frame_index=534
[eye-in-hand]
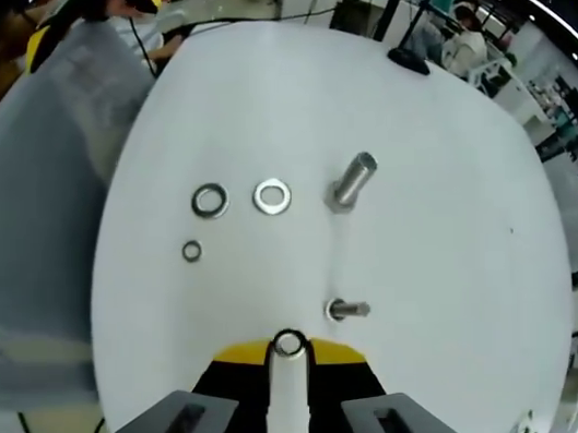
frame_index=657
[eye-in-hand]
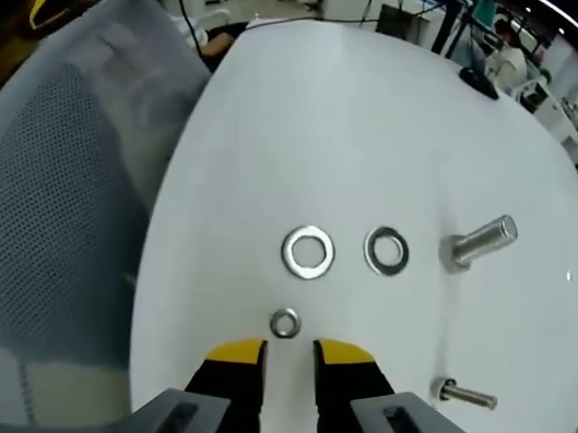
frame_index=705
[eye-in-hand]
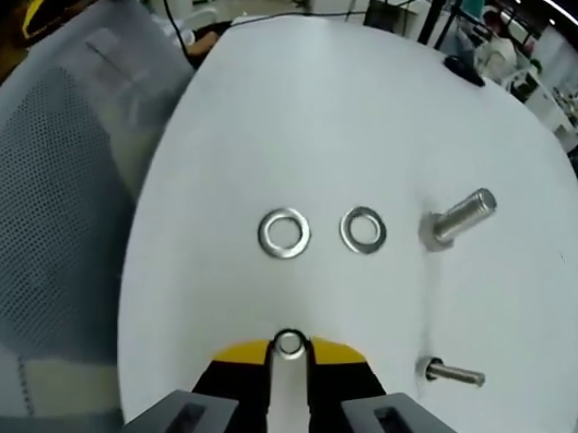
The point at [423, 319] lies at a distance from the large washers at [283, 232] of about 12.3 centimeters.
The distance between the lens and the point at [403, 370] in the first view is 16.7 centimeters.
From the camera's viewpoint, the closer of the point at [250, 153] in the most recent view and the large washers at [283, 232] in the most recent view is the large washers at [283, 232] in the most recent view.
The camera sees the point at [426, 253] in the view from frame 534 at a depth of 21.5 centimeters.
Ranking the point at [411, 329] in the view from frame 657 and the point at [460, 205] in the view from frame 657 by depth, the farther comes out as the point at [460, 205] in the view from frame 657.
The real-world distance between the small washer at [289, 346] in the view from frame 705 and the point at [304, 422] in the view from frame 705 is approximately 5.9 centimeters.
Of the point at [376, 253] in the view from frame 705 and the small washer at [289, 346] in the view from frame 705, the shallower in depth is the small washer at [289, 346] in the view from frame 705.
